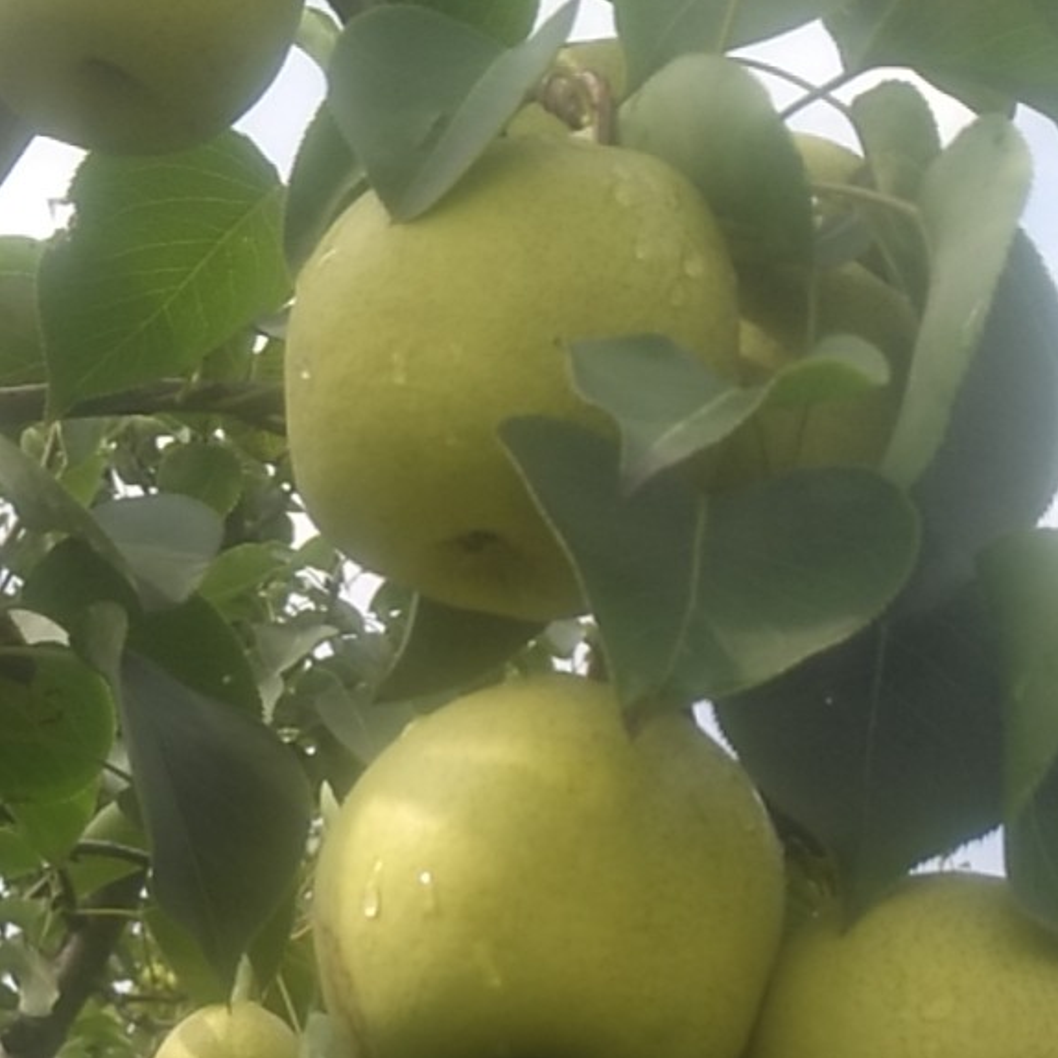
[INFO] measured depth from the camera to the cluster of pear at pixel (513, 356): 22 inches.
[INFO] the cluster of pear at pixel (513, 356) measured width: 4 inches.
